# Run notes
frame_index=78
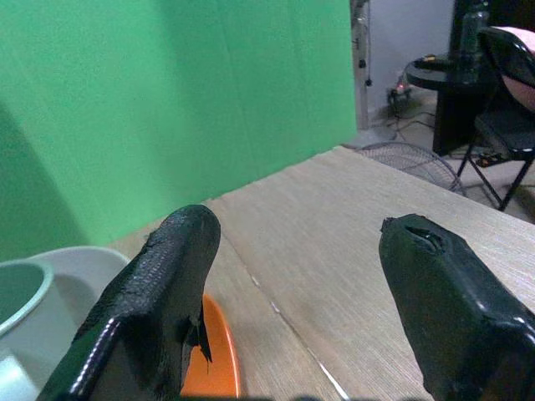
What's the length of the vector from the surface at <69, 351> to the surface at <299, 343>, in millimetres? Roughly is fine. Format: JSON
{"value_mm": 218}
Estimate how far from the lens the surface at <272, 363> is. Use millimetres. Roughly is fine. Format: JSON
{"value_mm": 244}
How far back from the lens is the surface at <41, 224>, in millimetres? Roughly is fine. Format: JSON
{"value_mm": 362}
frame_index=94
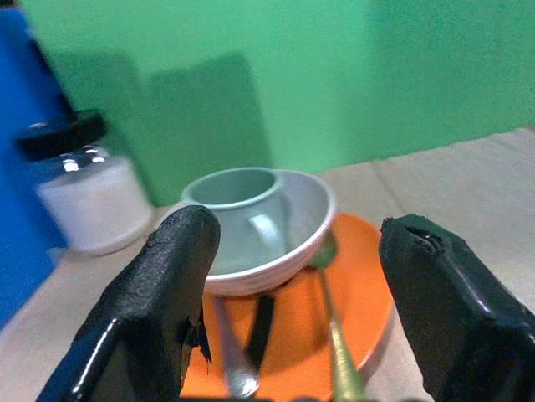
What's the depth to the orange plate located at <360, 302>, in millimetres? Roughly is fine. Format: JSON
{"value_mm": 262}
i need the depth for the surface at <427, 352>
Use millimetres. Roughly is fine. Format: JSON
{"value_mm": 76}
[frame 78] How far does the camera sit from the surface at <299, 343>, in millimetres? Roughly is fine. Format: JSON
{"value_mm": 253}
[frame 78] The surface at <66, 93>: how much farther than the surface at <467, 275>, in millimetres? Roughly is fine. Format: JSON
{"value_mm": 262}
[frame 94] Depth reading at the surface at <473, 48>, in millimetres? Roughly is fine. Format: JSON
{"value_mm": 411}
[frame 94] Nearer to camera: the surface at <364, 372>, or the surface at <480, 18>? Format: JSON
{"value": "surface at <364, 372>"}
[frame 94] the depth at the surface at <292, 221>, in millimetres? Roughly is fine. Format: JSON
{"value_mm": 306}
